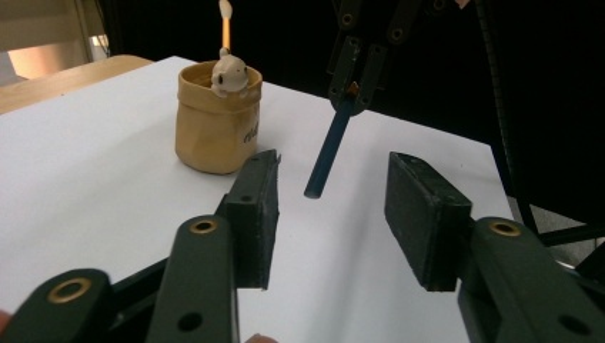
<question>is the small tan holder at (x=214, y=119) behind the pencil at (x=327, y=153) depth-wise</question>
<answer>yes</answer>
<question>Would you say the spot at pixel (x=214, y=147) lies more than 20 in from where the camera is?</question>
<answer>no</answer>
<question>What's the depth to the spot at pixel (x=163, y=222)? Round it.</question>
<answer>23 cm</answer>
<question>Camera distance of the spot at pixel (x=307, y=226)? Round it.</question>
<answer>25 cm</answer>
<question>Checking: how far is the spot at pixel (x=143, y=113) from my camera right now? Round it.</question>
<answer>34 cm</answer>
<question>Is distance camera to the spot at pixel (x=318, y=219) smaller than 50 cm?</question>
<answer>yes</answer>
